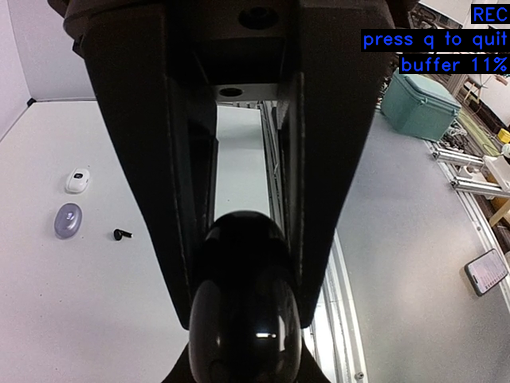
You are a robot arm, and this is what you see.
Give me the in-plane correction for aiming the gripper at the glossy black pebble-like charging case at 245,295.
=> left 0.0 centimeters and up 4.4 centimeters
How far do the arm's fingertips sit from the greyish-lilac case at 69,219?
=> about 42.0 centimeters
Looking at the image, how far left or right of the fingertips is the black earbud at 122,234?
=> left 20.7 centimeters
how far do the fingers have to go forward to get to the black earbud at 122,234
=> about 27.5 centimeters
